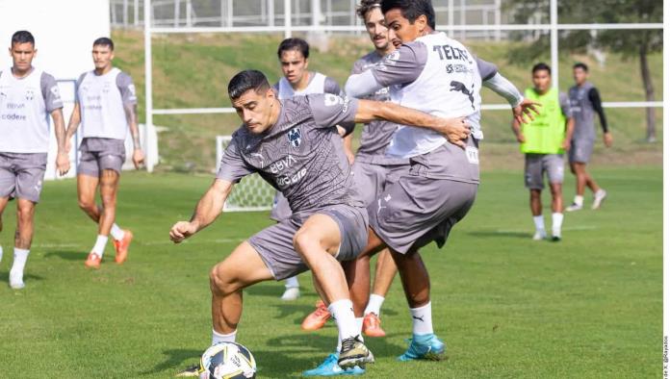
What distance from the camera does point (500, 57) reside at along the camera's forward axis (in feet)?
130

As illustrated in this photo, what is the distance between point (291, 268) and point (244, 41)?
3645 centimetres

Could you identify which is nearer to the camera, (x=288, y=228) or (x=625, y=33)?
(x=288, y=228)

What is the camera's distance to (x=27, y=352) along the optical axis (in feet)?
26.9

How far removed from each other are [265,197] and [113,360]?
13481mm

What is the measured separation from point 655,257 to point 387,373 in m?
6.92

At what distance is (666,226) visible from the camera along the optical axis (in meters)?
4.96

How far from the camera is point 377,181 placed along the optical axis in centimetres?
868

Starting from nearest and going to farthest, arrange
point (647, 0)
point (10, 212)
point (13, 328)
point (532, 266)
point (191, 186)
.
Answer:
point (13, 328) → point (532, 266) → point (10, 212) → point (191, 186) → point (647, 0)

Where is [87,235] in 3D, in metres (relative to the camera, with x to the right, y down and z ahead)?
(-3.07, 0.57, 16.17)

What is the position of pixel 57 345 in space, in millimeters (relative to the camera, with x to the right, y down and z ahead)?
(-1797, 1012, 8453)

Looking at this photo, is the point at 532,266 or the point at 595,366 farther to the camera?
the point at 532,266

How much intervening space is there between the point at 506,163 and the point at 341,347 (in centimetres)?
2383

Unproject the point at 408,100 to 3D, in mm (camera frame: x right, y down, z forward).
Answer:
(422, -511, 7492)

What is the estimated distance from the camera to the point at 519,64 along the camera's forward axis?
129 feet

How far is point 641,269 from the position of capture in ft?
41.5

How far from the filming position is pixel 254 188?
863 inches

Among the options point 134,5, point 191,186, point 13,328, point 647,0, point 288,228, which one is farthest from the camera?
point 134,5

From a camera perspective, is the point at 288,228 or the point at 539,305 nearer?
the point at 288,228

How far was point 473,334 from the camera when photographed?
8.91 m

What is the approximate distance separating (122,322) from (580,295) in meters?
3.85

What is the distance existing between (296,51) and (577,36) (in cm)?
2744

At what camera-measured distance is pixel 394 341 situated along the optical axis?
8672 millimetres
